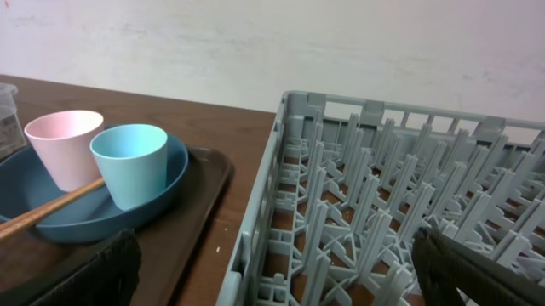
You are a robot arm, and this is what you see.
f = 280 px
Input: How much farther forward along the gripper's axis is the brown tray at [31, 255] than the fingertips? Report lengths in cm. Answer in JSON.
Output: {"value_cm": 12.6}
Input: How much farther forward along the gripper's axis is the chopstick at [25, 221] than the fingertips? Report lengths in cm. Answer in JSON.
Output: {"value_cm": 11.1}
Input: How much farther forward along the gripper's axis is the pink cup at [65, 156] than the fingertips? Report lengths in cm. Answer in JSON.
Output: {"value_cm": 19.6}
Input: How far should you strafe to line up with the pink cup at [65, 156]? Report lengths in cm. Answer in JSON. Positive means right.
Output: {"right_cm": -22.5}
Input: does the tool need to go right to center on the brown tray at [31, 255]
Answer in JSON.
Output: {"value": false}
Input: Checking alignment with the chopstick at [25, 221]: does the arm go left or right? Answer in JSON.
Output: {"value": "left"}
